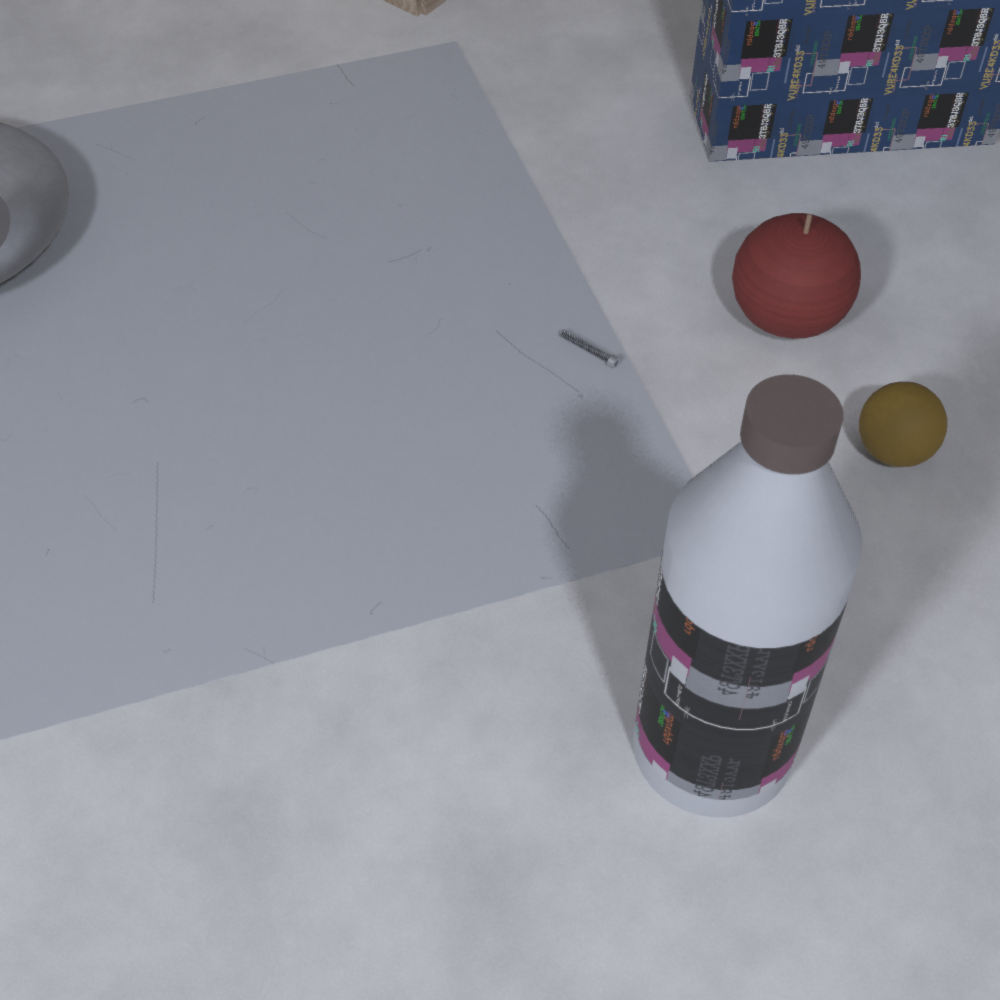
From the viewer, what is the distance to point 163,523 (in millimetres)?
713

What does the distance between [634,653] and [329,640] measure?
0.428 ft

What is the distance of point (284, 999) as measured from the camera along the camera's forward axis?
57.9 cm

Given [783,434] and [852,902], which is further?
[852,902]

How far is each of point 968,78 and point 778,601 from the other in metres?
0.454

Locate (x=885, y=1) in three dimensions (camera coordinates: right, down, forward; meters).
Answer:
(0.196, -0.254, 0.804)

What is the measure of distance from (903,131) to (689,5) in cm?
17.3

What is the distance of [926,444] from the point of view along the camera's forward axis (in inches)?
28.16

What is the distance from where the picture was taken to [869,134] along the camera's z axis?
87.2 cm

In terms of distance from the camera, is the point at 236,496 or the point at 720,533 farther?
the point at 236,496

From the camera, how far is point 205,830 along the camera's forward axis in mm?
621

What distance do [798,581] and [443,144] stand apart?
0.451 meters

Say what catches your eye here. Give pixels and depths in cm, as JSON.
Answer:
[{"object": "ball", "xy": [903, 424], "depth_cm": 71.2}, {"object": "bolt", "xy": [591, 349], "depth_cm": 77.9}]

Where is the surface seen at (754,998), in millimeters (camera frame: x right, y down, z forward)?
(94, 184, 582)

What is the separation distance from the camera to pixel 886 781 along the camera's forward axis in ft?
2.096

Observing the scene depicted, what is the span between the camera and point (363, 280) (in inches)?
31.97

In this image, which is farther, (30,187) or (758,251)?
(30,187)

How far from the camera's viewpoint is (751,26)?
0.807 metres
